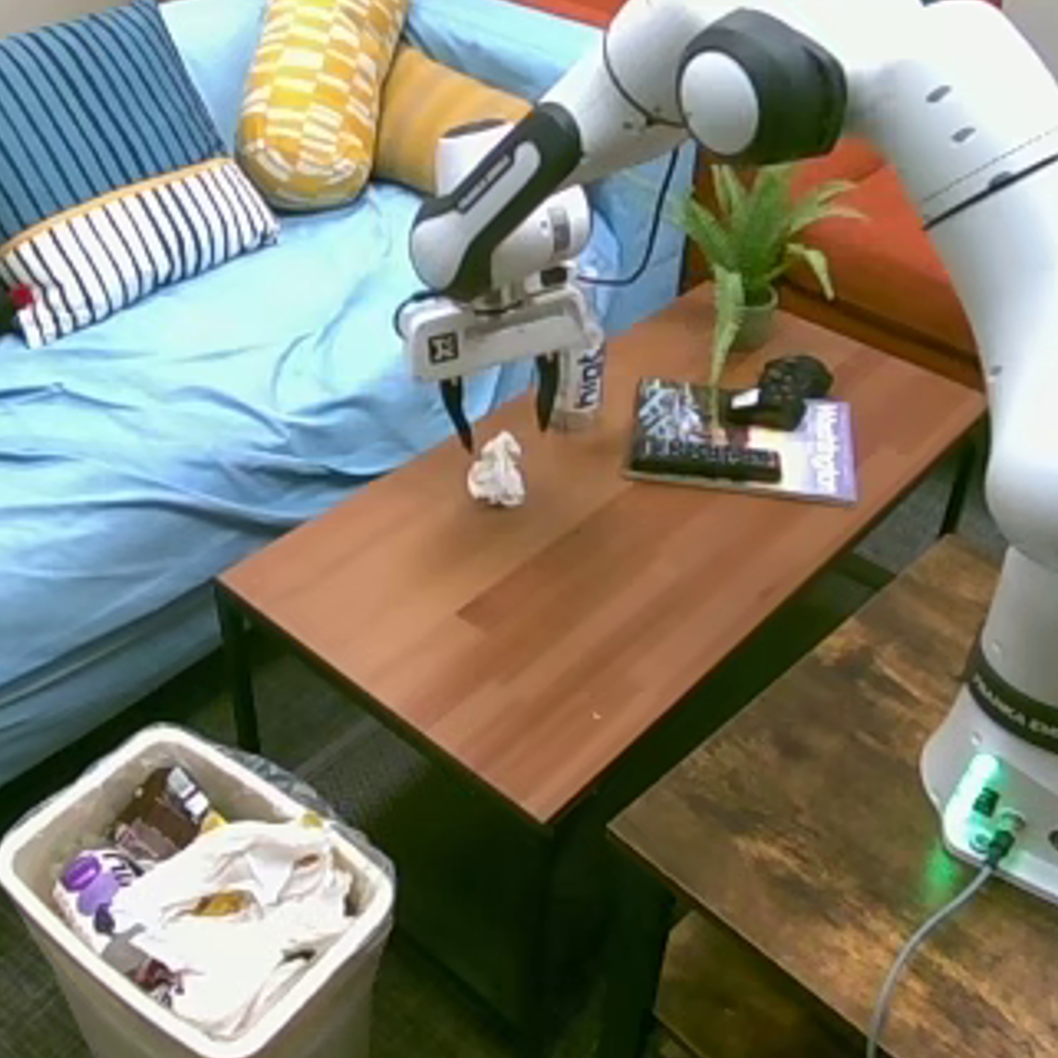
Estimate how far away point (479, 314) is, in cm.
134.1
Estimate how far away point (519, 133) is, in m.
1.061
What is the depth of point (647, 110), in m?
1.002
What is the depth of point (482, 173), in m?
1.103
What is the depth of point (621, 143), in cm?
103.0
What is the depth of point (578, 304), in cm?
137.3
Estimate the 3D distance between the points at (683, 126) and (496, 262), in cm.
22.6
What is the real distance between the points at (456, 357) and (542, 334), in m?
0.096
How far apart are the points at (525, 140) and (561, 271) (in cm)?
29.8
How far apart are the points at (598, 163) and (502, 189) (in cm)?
9.0
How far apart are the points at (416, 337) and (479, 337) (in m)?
0.068
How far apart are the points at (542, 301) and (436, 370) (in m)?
0.130
